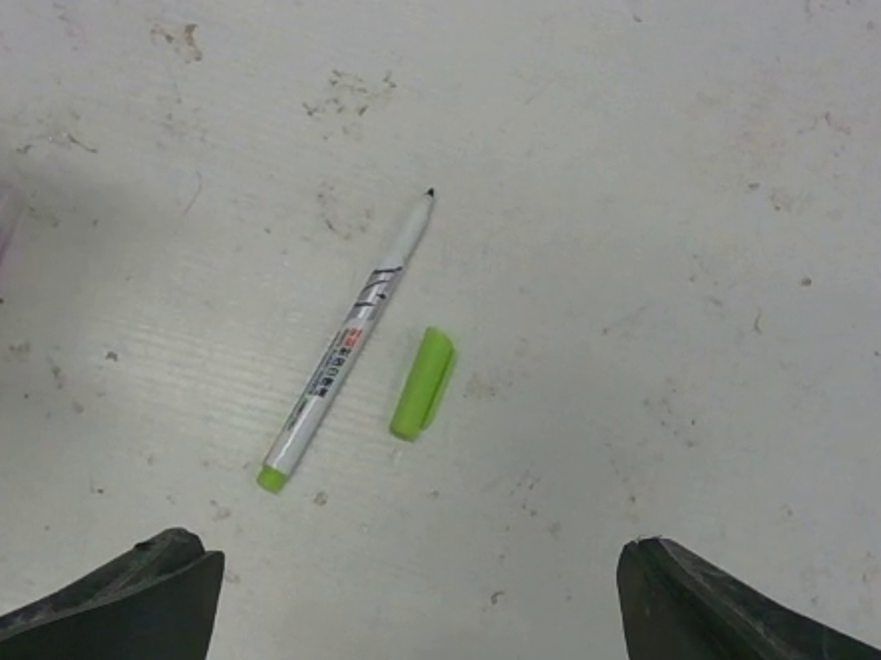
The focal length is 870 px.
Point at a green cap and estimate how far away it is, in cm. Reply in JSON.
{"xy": [434, 360], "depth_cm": 33.0}
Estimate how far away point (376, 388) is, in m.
0.334
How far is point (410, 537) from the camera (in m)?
0.331
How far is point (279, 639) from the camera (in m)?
0.322
